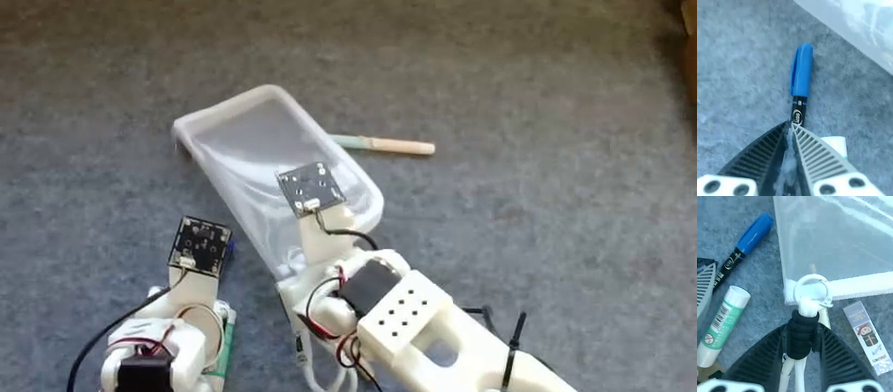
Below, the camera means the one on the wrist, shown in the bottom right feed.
the glue stick seen at (721, 320) - width: 0.019 metres
camera-to-pouch seen at (859, 237) distance: 0.161 metres
the glue stick seen at (721, 320) longest dimension: 0.083 metres
distance from camera to the glue stick seen at (721, 320): 0.166 metres
